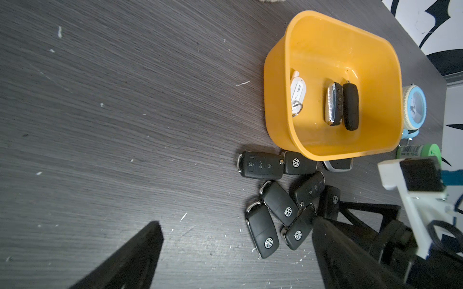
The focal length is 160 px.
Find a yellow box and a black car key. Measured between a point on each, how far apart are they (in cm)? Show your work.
Yellow box: at (325, 48), depth ≈ 26.0 cm
Black car key: at (259, 222), depth ≈ 21.1 cm
Offset across the image ≈ 26.4 cm
Depth offset = 26.0 − 21.1 = 4.9 cm
Distance = √(offset across the image² + depth offset²) = √(26.4² + 4.9²) = 26.9 cm
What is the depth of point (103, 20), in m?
0.16
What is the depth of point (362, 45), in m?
0.26
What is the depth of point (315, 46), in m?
0.25
